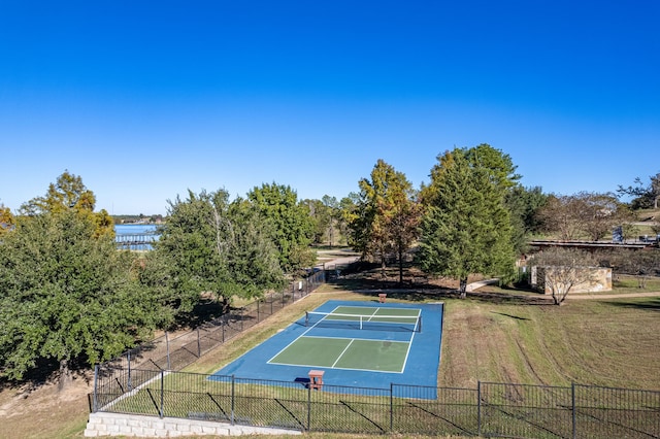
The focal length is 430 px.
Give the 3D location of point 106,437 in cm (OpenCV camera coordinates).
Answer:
(-748, 731, 1437)

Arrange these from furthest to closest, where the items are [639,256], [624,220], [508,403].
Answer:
1. [624,220]
2. [639,256]
3. [508,403]

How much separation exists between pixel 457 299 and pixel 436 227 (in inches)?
237

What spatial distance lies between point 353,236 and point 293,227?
6.37m

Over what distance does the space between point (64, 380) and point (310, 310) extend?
57.0 ft

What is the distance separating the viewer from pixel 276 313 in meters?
31.6

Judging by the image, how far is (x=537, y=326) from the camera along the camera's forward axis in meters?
24.8

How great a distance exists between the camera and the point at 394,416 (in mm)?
14016

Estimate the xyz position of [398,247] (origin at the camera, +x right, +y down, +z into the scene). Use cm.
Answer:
(639, 264, 3994)

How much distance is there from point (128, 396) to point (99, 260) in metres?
5.95

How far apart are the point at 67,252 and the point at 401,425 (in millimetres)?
14756

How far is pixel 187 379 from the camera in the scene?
1805 cm

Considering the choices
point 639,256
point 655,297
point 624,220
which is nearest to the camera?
point 655,297

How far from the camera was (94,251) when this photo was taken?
1895 cm

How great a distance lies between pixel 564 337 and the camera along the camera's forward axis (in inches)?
880

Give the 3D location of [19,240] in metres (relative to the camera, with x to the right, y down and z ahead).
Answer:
(-13.36, 0.91, 18.42)

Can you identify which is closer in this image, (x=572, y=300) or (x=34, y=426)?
(x=34, y=426)

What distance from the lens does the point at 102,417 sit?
1464 cm

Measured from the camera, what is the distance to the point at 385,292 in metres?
39.2

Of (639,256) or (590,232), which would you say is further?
(590,232)

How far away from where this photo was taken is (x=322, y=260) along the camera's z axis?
6800 cm

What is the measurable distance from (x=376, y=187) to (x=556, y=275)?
737 inches

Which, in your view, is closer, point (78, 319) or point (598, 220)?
point (78, 319)
